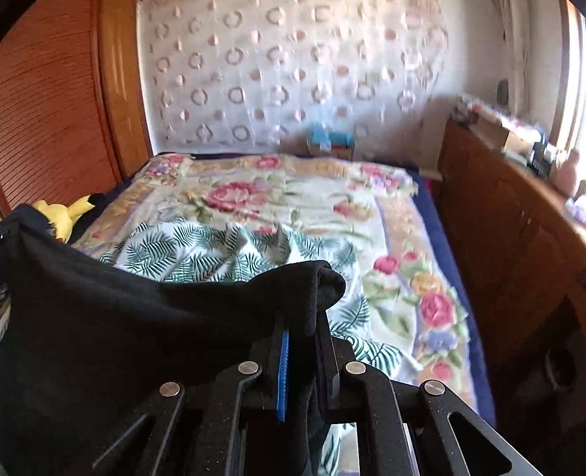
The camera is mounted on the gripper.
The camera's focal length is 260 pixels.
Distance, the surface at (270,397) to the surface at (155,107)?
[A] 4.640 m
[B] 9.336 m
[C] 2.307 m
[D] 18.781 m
[C] 2.307 m
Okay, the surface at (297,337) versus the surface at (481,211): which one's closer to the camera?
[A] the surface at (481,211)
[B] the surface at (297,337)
[B] the surface at (297,337)
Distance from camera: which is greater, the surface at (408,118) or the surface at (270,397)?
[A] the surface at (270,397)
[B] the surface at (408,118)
[B] the surface at (408,118)
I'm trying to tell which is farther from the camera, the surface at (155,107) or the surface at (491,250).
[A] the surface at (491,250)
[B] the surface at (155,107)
[B] the surface at (155,107)
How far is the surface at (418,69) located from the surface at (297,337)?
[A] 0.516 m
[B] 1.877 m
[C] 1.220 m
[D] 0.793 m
[B] 1.877 m
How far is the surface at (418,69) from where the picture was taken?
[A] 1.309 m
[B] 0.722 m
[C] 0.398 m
[A] 1.309 m
